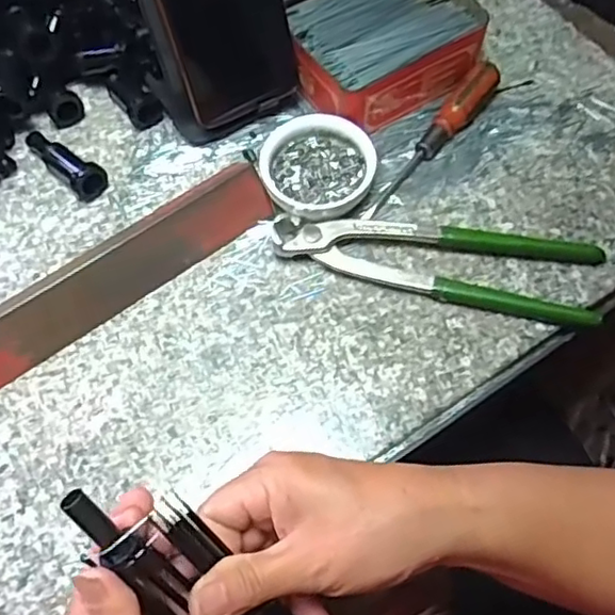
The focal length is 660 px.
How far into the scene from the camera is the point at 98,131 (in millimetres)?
471

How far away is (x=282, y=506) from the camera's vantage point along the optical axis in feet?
0.937

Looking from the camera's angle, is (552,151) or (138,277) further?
(552,151)

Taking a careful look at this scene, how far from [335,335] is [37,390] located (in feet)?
0.583

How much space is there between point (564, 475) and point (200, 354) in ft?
0.681

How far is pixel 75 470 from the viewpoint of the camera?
1.185ft

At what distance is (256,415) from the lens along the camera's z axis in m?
0.373

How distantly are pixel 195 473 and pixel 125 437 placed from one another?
0.151 feet

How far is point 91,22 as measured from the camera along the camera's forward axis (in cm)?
47.2

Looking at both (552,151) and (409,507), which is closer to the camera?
(409,507)

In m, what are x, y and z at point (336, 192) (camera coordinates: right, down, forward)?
(0.018, -0.074, 0.425)

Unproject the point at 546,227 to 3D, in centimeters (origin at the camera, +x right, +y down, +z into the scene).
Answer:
(15.5, -5.2, 42.9)

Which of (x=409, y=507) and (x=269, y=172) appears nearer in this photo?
(x=409, y=507)

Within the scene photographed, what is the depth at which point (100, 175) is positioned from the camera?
17.28 inches

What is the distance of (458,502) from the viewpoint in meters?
0.279

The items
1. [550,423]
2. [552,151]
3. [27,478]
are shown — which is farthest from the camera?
[550,423]

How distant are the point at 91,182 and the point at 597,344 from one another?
2.342 feet

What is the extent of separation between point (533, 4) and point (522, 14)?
1.3 centimetres

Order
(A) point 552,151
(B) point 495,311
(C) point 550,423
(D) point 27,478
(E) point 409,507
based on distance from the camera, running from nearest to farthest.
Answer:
(E) point 409,507 → (D) point 27,478 → (B) point 495,311 → (A) point 552,151 → (C) point 550,423

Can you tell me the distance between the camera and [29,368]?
0.388 meters

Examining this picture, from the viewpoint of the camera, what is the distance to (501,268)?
414 millimetres

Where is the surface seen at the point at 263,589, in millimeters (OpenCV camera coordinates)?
(-18, 117, 271)

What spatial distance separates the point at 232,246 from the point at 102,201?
0.097m
